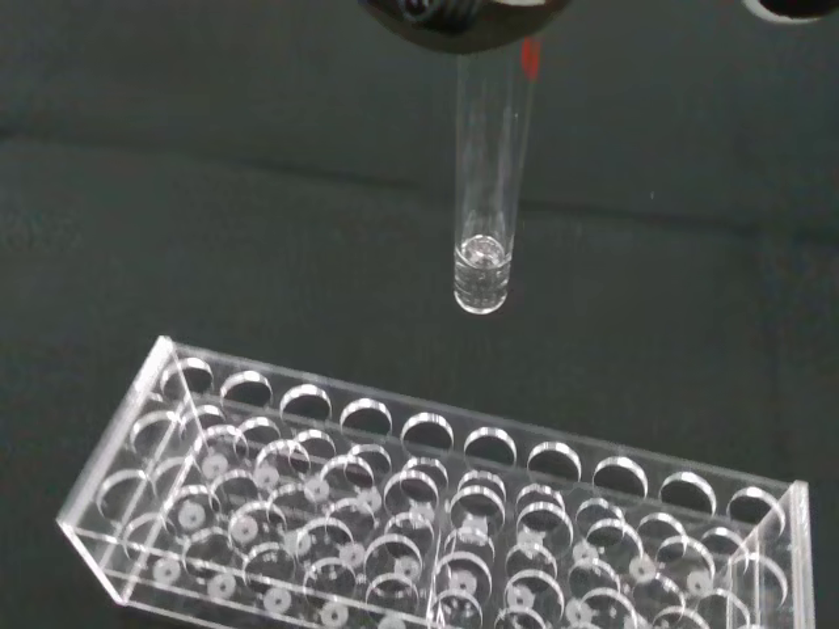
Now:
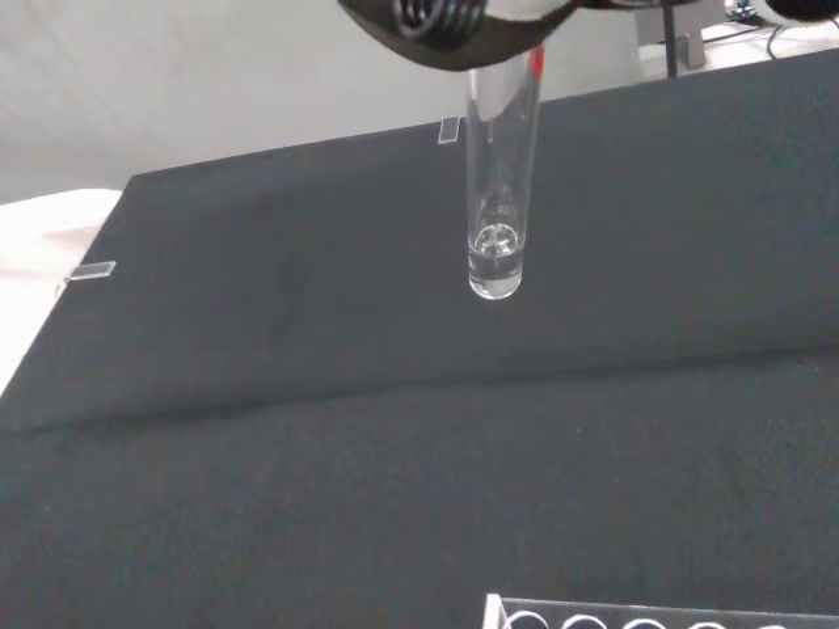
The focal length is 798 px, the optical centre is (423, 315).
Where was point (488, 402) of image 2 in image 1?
[254, 190]
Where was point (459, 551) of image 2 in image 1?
[173, 319]
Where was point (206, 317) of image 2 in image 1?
out of view
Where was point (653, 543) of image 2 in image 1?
[369, 347]
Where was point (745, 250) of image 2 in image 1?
[555, 110]
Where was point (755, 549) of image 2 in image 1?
[462, 370]
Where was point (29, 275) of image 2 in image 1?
out of view
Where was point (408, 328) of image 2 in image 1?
[195, 100]
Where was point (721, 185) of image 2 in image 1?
[556, 45]
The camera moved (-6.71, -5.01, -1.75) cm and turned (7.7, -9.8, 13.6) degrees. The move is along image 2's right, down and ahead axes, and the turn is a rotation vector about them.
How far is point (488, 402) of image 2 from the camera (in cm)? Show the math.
In image 1: (254, 190)
Lens distortion: small
Corrected for the turn = (254, 190) rotated by (-7.7, 9.8, -13.6) degrees = (382, 325)
Shift in x = 382 - 488 = -106 px
Pixels from centre = 382 - 423 = -41 px
Depth = (focal length * move right - pixels from centre * move ahead) / shift = (798 * (-6.71) - (-41) * (-1.75)) / (-106) = (-5354.58 - 71.75) / (-106) = -5426.33 / (-106) = 51.2 cm
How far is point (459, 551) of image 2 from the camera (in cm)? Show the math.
In image 1: (173, 319)
Lens distortion: small
Corrected for the turn = (173, 319) rotated by (-7.7, 9.8, -13.6) degrees = (333, 466)
Shift in x = 333 - 459 = -126 px
Pixels from centre = 333 - 423 = -90 px
Depth = (focal length * move right - pixels from centre * move ahead) / shift = (798 * (-6.71) - (-90) * (-1.75)) / (-126) = (-5354.58 - 157.5) / (-126) = -5512.08 / (-126) = 43.7 cm
